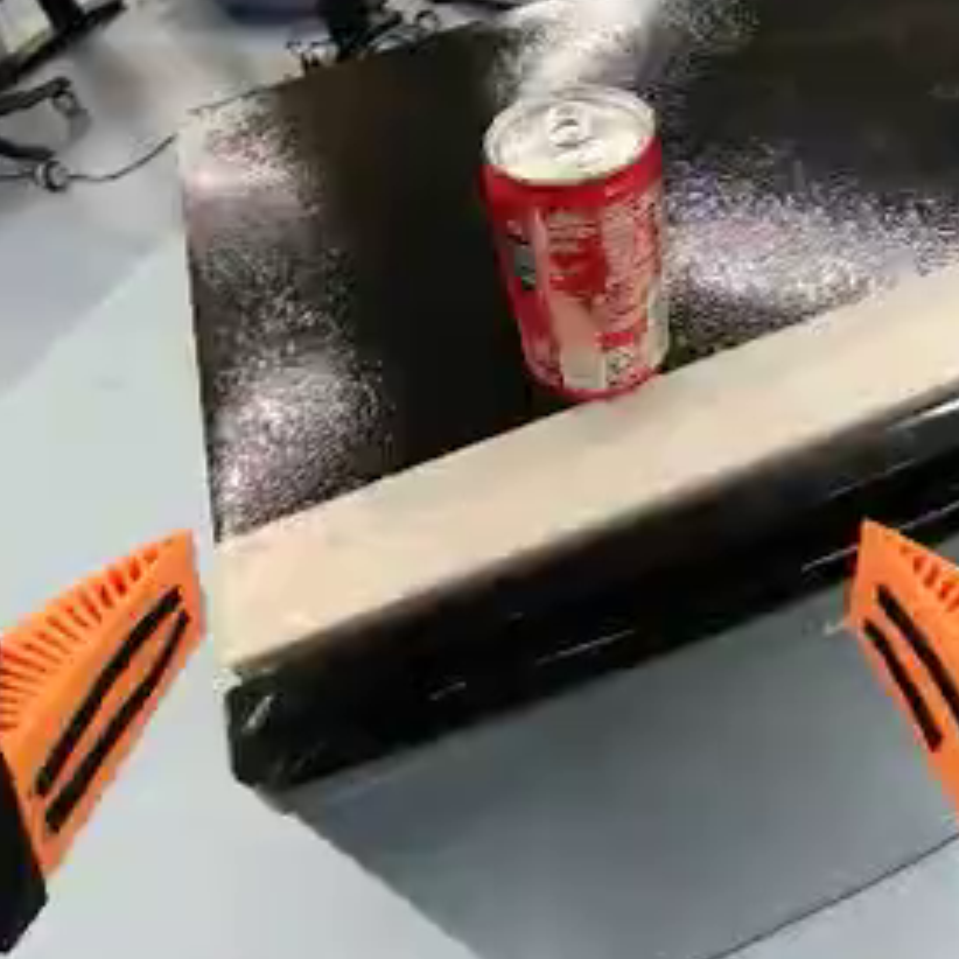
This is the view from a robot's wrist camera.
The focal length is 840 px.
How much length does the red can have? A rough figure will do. 108 mm
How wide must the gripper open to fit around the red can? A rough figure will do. 54 mm
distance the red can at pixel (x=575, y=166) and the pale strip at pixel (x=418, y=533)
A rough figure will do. 134 mm
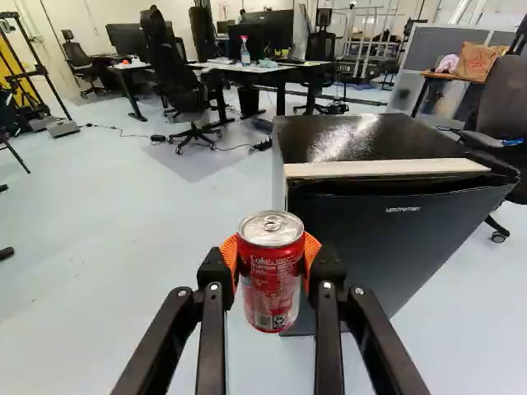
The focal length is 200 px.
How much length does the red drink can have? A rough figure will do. 107 mm
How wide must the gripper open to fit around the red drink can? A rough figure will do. 46 mm
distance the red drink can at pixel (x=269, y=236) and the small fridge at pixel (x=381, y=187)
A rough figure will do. 326 mm
